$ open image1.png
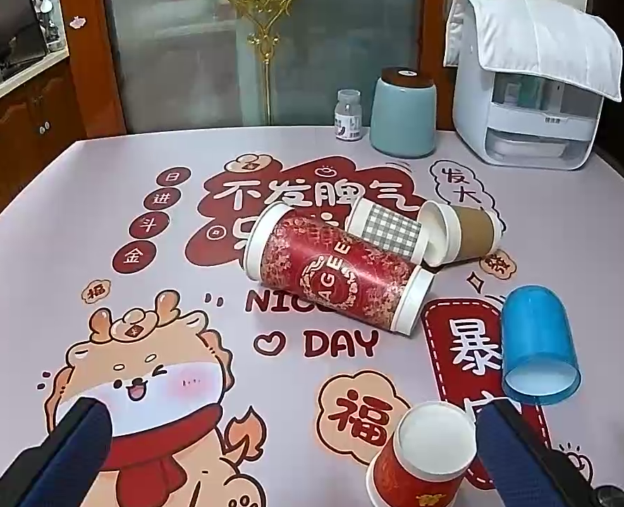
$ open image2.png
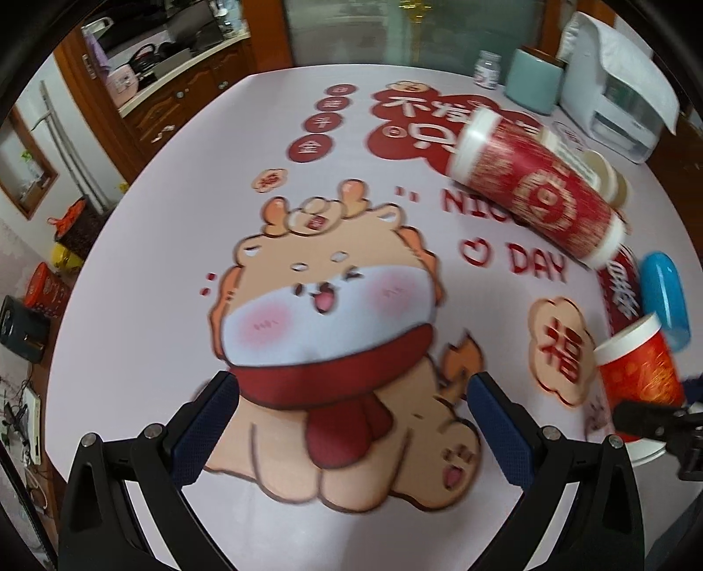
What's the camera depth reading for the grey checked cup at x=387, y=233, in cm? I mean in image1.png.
44.6 centimetres from the camera.

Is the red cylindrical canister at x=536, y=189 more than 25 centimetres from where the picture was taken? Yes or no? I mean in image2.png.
no

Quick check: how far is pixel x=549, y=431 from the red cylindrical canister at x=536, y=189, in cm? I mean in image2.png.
It's about 18.9 centimetres.

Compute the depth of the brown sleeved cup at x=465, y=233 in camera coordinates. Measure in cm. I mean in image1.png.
Roughly 45.4 centimetres.

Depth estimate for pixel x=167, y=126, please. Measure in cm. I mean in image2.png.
Its depth is about 93.7 centimetres.

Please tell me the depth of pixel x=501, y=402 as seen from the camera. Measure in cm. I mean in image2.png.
Its depth is about 8.2 centimetres.

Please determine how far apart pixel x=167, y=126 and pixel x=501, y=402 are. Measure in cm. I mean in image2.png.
Close to 160.3 centimetres.

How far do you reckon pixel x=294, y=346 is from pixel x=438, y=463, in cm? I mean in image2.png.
I get 12.6 centimetres.

